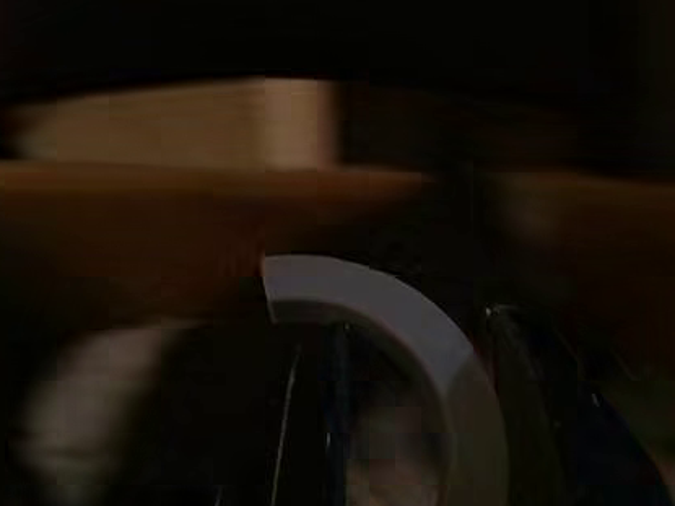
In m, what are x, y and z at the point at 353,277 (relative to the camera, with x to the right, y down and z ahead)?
(0.003, 0.004, 0.107)

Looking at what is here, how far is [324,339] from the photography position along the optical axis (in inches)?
3.49

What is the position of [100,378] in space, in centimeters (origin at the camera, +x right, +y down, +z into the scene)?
(-14.5, 7.7, 41.3)

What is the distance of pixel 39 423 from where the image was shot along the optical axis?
1.329 feet

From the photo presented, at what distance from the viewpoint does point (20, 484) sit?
390 millimetres

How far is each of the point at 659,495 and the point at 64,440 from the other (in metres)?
0.39

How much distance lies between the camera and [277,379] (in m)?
0.08

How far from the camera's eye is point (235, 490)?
0.230 feet

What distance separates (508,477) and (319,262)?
45 mm

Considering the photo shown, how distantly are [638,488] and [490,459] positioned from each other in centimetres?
2.8

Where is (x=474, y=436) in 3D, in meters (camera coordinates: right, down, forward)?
(0.020, 0.026, 0.094)

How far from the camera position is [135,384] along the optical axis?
1.311 feet

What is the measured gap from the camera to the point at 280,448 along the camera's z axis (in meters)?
0.07

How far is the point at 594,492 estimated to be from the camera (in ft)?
0.22

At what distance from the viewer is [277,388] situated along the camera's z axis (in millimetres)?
81
